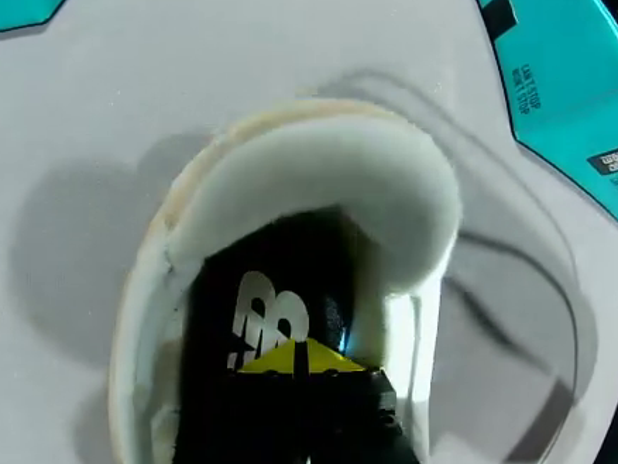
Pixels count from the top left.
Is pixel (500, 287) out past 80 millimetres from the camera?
Yep.

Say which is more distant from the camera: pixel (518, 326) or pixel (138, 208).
pixel (518, 326)

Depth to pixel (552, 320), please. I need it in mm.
205

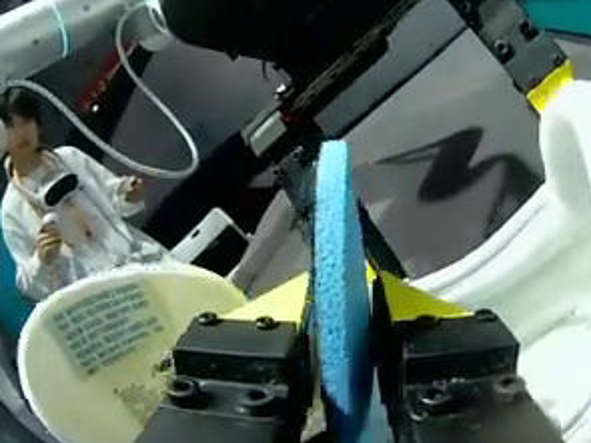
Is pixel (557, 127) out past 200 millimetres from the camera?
Nope.

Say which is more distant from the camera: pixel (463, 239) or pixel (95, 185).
pixel (95, 185)

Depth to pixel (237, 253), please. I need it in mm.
2434

